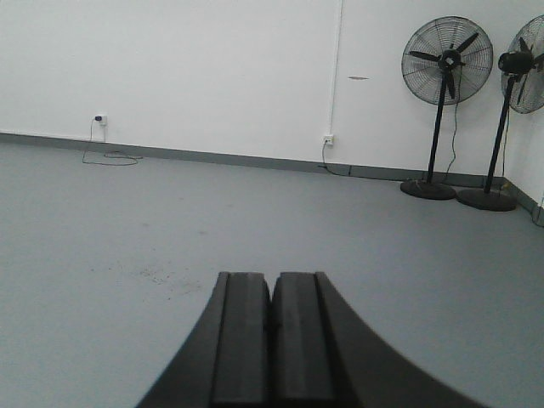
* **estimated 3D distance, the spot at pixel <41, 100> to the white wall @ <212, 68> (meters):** 1.66
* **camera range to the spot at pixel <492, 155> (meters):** 3.04
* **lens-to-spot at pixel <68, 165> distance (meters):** 3.49
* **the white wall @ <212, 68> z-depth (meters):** 3.49
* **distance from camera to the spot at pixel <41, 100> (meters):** 3.86
